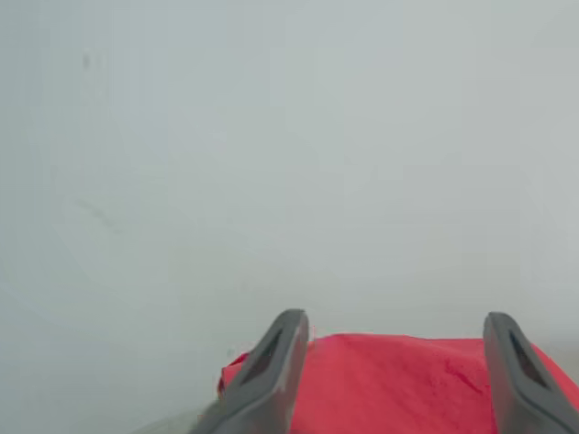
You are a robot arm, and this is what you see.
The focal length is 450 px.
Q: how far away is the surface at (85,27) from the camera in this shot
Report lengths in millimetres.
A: 512 millimetres
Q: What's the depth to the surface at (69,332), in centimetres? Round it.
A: 58 centimetres
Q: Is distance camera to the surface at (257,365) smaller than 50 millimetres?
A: nope
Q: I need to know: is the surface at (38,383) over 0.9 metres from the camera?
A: nope
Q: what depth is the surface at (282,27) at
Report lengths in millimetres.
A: 545 millimetres
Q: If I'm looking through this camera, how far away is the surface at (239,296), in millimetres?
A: 613 millimetres
